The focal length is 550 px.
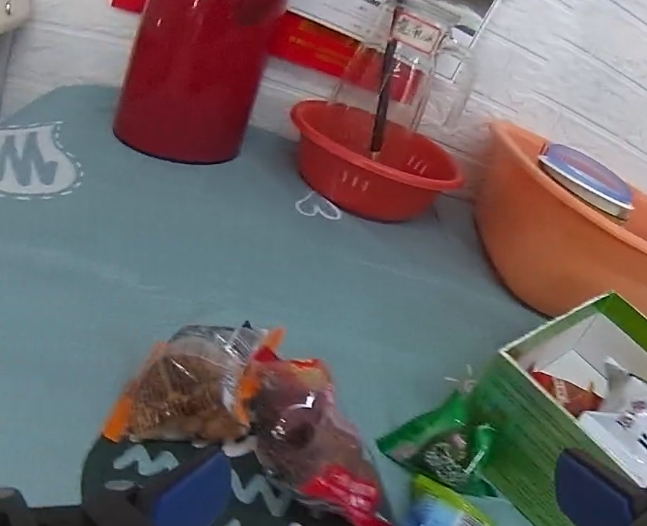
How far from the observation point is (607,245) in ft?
1.333

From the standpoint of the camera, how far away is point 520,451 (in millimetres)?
264

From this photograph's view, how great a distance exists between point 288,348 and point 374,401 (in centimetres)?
6.1

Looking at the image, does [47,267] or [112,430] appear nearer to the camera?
[112,430]

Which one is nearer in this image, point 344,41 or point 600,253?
point 600,253

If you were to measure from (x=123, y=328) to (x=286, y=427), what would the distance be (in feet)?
0.432

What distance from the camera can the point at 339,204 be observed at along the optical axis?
508 mm

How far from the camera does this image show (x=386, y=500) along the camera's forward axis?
0.820 feet

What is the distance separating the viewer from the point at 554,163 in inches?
19.31

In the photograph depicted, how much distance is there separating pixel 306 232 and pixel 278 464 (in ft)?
0.899

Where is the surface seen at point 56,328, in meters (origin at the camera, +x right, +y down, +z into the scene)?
(-0.148, 0.032, 0.271)

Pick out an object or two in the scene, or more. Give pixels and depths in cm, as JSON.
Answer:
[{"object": "red basin", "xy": [377, 166], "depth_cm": 45.7}, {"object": "green box", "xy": [527, 440], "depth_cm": 26.0}, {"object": "orange tub", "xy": [586, 243], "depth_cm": 41.7}, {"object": "red thermos", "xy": [213, 10], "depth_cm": 42.7}]

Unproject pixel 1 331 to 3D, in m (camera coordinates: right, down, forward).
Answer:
(-0.176, 0.031, 0.254)

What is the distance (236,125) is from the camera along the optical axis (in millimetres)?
506

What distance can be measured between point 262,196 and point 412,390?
23.3cm

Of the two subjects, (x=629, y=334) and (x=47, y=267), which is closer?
(x=47, y=267)

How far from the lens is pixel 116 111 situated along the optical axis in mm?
496

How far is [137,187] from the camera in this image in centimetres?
42.4
